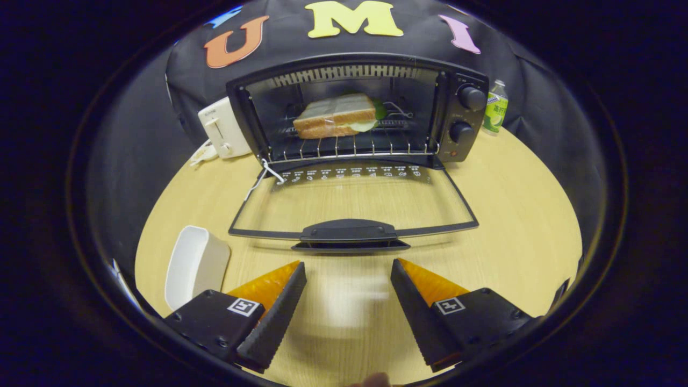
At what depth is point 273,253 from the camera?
176 mm

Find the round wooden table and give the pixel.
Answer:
[510,215]

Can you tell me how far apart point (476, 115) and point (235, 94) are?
0.31 meters

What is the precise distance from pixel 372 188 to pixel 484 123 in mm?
417

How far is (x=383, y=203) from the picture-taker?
0.23 m

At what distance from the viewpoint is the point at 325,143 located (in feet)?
0.80

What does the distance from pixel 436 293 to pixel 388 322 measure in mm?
74

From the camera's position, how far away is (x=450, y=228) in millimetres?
150

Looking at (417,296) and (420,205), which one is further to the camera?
(420,205)

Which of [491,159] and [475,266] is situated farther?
[491,159]

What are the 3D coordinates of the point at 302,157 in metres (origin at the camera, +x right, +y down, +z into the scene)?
(-0.065, -0.070, 0.236)

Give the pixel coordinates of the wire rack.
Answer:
(349, 147)

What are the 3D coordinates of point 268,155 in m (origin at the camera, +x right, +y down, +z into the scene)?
(-0.117, -0.075, 0.232)

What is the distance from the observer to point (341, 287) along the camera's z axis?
5.91 inches

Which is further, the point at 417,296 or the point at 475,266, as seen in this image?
the point at 475,266

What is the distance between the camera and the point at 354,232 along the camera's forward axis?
0.501ft

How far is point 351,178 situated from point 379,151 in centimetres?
6.2

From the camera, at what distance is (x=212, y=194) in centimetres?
25.3

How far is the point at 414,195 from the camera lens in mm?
233
